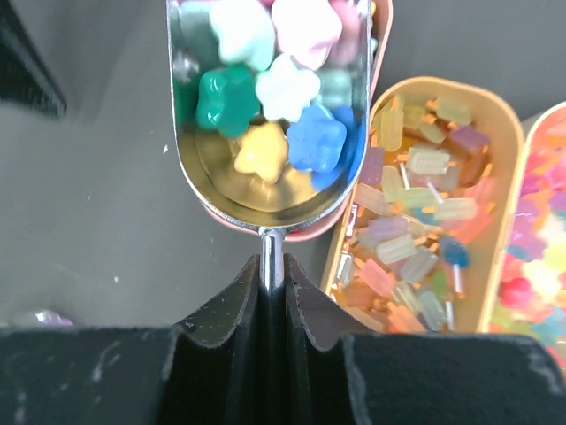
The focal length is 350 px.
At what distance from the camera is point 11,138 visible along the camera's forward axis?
0.268m

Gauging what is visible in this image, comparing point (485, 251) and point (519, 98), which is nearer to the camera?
point (485, 251)

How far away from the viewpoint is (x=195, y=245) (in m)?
0.265

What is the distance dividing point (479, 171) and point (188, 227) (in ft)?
0.695

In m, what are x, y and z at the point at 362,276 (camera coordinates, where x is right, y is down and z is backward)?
(0.057, 0.044, -0.247)

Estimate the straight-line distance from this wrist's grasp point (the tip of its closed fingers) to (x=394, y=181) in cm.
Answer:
13.1

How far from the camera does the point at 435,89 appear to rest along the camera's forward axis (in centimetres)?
22.9

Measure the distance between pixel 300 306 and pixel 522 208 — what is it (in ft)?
0.756

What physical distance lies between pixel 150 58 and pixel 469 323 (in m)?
0.300

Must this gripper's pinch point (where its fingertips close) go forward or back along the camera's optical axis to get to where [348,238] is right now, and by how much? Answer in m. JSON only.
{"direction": "forward", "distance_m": 0.102}

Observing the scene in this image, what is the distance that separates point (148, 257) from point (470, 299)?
0.764ft

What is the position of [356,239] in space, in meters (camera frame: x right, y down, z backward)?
(0.054, 0.017, -0.252)

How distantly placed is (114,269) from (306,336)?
238 mm

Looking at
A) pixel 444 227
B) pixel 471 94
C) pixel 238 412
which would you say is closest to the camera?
pixel 238 412

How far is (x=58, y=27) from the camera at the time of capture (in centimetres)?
27.0

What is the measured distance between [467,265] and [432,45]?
169mm

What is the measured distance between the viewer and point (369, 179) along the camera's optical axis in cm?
24.3

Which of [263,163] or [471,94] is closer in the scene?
[263,163]

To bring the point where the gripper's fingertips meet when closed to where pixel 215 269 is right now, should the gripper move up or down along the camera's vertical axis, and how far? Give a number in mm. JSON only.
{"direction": "down", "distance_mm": 21}

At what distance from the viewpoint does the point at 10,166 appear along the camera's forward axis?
0.878 ft

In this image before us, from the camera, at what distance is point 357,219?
252mm

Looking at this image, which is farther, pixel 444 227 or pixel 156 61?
pixel 156 61

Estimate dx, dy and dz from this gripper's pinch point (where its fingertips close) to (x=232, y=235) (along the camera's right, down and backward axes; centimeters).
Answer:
(-3.5, -0.5, -11.6)

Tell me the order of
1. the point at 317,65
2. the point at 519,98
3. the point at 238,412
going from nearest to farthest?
the point at 238,412
the point at 317,65
the point at 519,98

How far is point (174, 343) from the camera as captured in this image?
34mm

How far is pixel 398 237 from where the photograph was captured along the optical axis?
25.0 centimetres

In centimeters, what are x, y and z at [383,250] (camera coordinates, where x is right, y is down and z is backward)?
(7.3, 2.5, -25.1)
